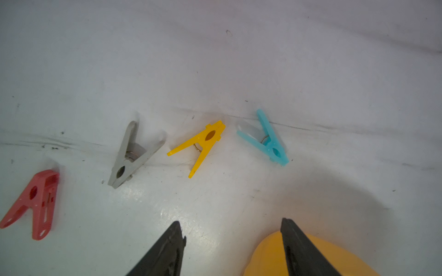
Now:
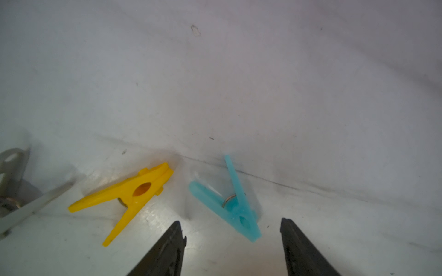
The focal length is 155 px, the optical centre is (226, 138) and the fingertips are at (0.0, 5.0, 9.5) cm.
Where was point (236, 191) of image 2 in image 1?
[268, 132]
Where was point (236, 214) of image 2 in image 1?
[270, 147]
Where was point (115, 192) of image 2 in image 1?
[194, 139]
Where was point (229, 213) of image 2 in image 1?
[265, 146]
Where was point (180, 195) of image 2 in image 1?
[230, 142]
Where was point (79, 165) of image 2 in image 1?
[167, 130]
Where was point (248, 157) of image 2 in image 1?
[272, 111]
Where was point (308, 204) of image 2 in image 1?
[318, 140]
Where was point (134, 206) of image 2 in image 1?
[206, 148]
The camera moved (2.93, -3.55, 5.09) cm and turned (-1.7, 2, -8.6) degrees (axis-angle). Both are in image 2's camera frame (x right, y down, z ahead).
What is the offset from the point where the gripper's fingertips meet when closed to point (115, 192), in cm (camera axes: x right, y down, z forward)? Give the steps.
Same point in image 1: (194, 139)
Lens distortion: small
Corrected for the turn = (194, 139) rotated by (1.7, -2, 8.6) degrees = (189, 129)
Disparity in x = 189 - 115 = 74 px
Pixels from centre = 189 - 226 = -37 px
Depth = (focal length * move right - pixels from centre * move ahead) / disparity = (155 * 2.93 - (-37) * 5.09) / 74 = (454.15 - (-188.33)) / 74 = 642.48 / 74 = 8.7 cm
Right of the camera = (x - centre x) * depth / focal length = (115 - 226) * 8.7 / 155 = -6.2 cm
Down from the camera = (y - centre y) * depth / focal length = (192 - 138) * 8.7 / 155 = 3.0 cm
Offset = (right, down, depth) - fingertips = (-6.2, 3.0, 8.7) - (0.0, 5.0, 9.5) = (-6.2, -2.0, -0.8) cm
Would closing now pinch that exact spot? no
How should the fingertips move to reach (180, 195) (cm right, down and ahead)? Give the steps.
Same point in image 1: (230, 142)
Lens distortion: small
Corrected for the turn = (230, 142) rotated by (1.7, -2, 8.6) degrees = (224, 138)
Disparity in y = 138 - 195 = -57 px
Pixels from centre = 138 - 138 = 0 px
Depth = (focal length * move down - pixels from centre * move ahead) / disparity = (155 * (-3.55) - 0 * 5.09) / (-57) = (-550.25 - 0) / (-57) = -550.25 / (-57) = 9.7 cm
Right of the camera: about -2.8 cm
Down from the camera: about 3.3 cm
Offset = (right, down, depth) - fingertips = (-2.8, 3.3, 9.7) - (0.0, 5.0, 9.5) = (-2.8, -1.7, 0.2) cm
Would closing now pinch that exact spot? maybe
